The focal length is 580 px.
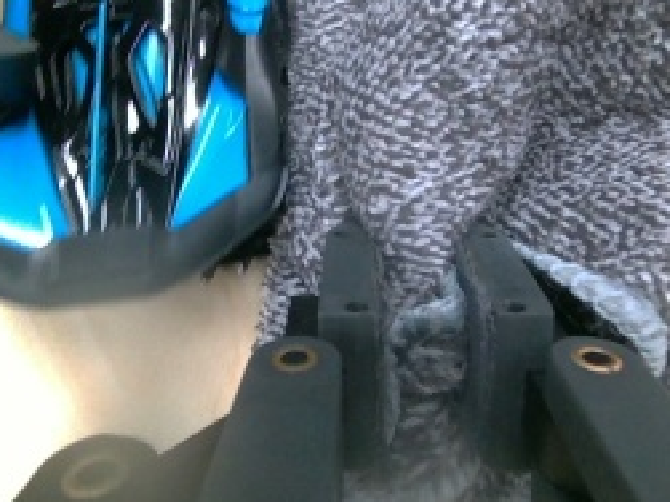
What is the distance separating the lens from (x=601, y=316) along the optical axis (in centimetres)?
7.2

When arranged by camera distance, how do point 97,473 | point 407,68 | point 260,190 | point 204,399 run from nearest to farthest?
point 97,473
point 407,68
point 260,190
point 204,399

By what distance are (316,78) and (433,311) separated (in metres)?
0.045

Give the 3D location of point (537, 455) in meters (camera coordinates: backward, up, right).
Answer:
(-0.068, -0.024, 0.024)

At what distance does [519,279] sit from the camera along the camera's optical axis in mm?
71

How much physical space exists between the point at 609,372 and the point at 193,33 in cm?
9.9

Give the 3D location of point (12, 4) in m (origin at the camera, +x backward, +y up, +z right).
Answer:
(-0.135, 0.057, -0.075)

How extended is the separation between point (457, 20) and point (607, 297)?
4.1 cm

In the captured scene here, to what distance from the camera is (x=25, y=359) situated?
13.0 centimetres

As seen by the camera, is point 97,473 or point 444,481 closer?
point 97,473

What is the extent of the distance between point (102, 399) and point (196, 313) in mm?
26

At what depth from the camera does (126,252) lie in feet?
0.333

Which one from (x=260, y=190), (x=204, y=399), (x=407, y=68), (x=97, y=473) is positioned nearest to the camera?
(x=97, y=473)

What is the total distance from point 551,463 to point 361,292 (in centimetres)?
2.9

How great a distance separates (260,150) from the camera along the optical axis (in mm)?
103

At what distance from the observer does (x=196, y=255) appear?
9.8 centimetres

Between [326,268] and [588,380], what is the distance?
0.033 m

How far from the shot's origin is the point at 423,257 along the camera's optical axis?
0.079 m

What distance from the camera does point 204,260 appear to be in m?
0.097

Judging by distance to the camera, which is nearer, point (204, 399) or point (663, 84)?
point (663, 84)

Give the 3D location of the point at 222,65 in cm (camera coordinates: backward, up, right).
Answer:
(-11.7, 3.8, -2.3)

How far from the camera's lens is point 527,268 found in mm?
73

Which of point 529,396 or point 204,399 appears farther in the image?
point 204,399
